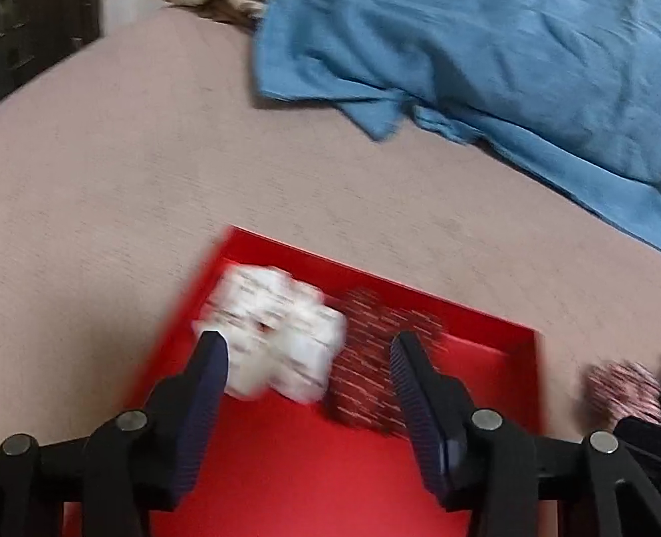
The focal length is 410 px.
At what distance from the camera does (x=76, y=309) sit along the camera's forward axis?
0.777ft

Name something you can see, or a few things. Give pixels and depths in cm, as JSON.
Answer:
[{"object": "red tray", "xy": [302, 522], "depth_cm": 18.6}, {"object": "dark red dotted scrunchie", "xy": [375, 369], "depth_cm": 22.7}, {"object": "blue shirt", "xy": [515, 56], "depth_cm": 42.2}, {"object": "white printed scrunchie", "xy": [275, 335], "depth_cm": 21.0}, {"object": "pink checked scrunchie", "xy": [621, 385], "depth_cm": 25.1}]

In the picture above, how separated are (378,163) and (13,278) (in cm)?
35.7

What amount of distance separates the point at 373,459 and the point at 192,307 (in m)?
0.137

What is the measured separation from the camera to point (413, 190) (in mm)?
398

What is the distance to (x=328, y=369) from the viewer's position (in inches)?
8.75

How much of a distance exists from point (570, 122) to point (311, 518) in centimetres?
52.3

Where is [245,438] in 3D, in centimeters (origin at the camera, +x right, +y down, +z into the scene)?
(-4.6, 9.5, 21.0)

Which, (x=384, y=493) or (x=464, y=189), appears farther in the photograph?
(x=464, y=189)

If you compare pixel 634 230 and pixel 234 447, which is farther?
pixel 634 230

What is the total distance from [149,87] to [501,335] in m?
0.460

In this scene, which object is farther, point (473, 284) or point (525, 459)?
point (473, 284)

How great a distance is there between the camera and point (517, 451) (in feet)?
0.228

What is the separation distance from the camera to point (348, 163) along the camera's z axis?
401 mm

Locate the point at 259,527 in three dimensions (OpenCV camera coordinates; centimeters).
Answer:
(-3.5, 13.5, 17.9)

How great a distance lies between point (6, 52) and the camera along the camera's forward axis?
581 millimetres

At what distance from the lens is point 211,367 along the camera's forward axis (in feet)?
0.360

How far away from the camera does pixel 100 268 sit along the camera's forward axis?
10.31 inches
